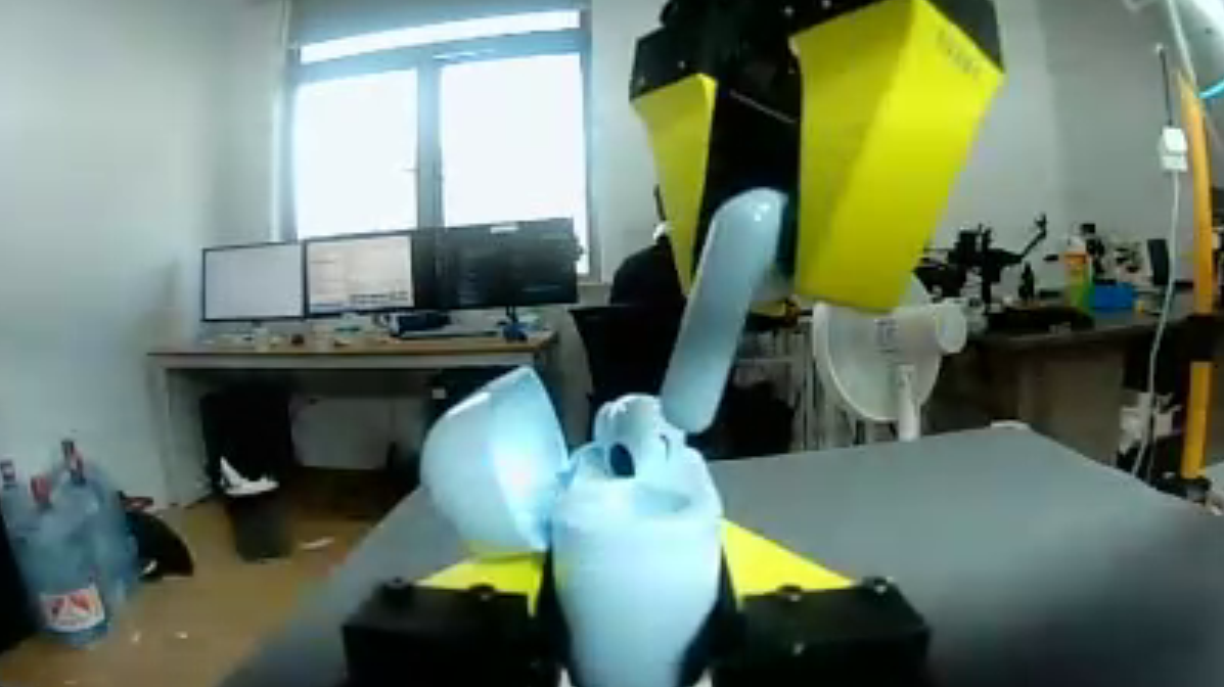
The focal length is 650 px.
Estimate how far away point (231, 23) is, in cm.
269.5
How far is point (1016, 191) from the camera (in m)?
2.611
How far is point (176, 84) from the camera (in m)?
2.333
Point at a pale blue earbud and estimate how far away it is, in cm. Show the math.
Location: (722, 299)
Endpoints: (691, 431), (763, 190)
Size in the image = sqrt((763 - 691)**2 + (431 - 190)**2) = 252 px
Actual size ~ 3.4 cm
Distance = focal length * actual size / size in the image = 650 * 3.4 / 252 = 8.8 cm
